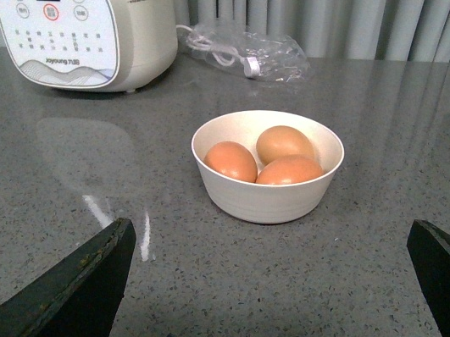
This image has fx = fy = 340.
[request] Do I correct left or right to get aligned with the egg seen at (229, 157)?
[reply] left
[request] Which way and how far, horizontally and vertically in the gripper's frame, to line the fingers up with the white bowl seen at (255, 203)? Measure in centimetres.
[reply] right by 0.4 centimetres, then down by 7.5 centimetres
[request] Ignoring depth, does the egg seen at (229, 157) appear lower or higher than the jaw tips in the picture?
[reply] higher
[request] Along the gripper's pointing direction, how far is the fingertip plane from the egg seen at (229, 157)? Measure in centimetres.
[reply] 14.4 centimetres
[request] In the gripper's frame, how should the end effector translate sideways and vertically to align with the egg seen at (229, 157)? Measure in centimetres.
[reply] left by 1.5 centimetres, then down by 6.2 centimetres
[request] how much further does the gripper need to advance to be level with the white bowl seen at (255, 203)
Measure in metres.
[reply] 0.106 metres
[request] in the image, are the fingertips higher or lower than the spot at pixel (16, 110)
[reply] lower
